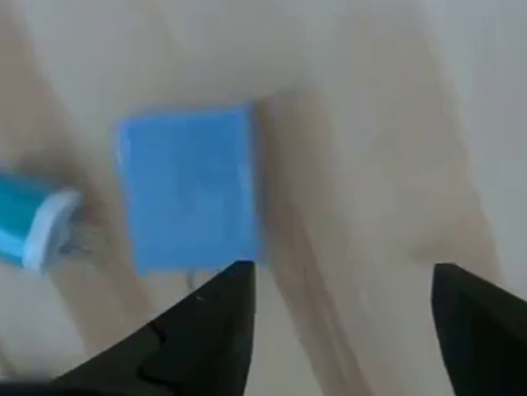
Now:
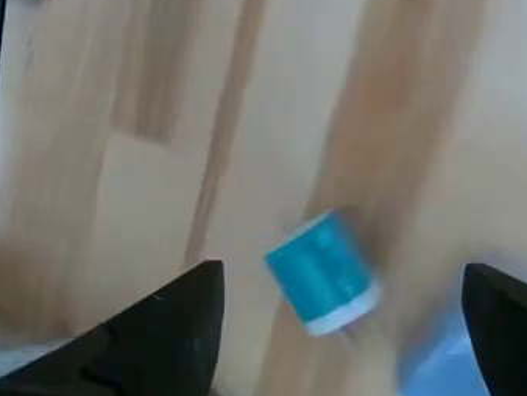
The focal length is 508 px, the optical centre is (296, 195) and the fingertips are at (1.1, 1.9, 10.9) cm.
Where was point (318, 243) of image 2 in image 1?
out of view
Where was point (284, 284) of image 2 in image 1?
out of view
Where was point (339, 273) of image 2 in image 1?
[2, 210]
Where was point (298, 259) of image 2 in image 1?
out of view
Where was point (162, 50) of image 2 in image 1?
out of view
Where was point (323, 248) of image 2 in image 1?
out of view
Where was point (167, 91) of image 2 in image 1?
out of view
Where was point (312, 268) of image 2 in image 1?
out of view
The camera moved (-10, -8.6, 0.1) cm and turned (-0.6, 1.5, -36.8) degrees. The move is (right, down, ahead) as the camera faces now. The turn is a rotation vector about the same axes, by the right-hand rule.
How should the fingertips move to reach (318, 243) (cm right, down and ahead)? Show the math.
In image 1: out of view, so can't triangulate
Depth: about 16.9 cm
Right of the camera = (x - centre x) * depth / focal length = (318 - 296) * 16.9 / 508 = 0.7 cm
Down from the camera = (y - centre y) * depth / focal length = (243 - 195) * 16.9 / 508 = 1.6 cm
Offset = (right, down, depth) - fingertips = (0.7, 1.6, 16.9) - (1.1, 1.9, 10.9) = (-0.4, -0.3, 6.0) cm
Would the fingertips close on that exact spot? no
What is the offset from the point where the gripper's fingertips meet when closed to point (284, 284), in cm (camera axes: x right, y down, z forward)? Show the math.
In image 1: out of view, so can't triangulate
Depth: about 17.6 cm
Right of the camera = (x - centre x) * depth / focal length = (284 - 296) * 17.6 / 508 = -0.4 cm
Down from the camera = (y - centre y) * depth / focal length = (284 - 195) * 17.6 / 508 = 3.1 cm
Offset = (right, down, depth) - fingertips = (-0.4, 3.1, 17.6) - (1.1, 1.9, 10.9) = (-1.5, 1.2, 6.7) cm
Would the fingertips close on that exact spot? no
